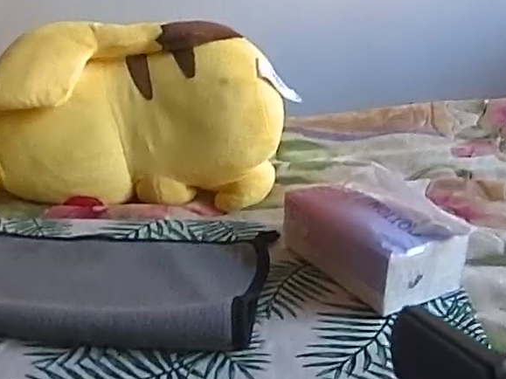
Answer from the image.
Tearing strips off a print of this image starting at its top, which of the yellow plush toy @ x=113, y=113 or the pink tissue pack @ x=389, y=248 is torn away first?
Answer: The yellow plush toy.
If the pink tissue pack @ x=389, y=248 is handed over to where the yellow plush toy @ x=113, y=113 sits, which way does it travel in the image, left or right?
Answer: Left.
Would pushing the yellow plush toy @ x=113, y=113 toward the pink tissue pack @ x=389, y=248 send it rightward in this image?
Answer: Yes.
If the pink tissue pack @ x=389, y=248 and the yellow plush toy @ x=113, y=113 were slid sideways until both sat on one line of sight from the camera, which would block the view of the other, the pink tissue pack @ x=389, y=248 or the yellow plush toy @ x=113, y=113?
Answer: The pink tissue pack.
